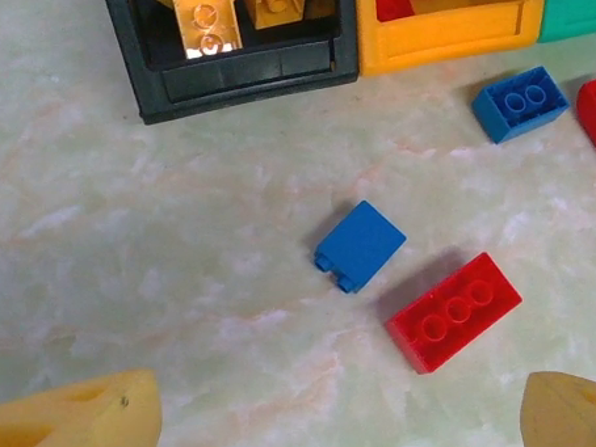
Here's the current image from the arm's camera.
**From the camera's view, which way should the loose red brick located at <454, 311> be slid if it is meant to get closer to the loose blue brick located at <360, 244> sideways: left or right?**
Left

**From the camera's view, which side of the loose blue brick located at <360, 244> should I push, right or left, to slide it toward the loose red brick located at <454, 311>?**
Left

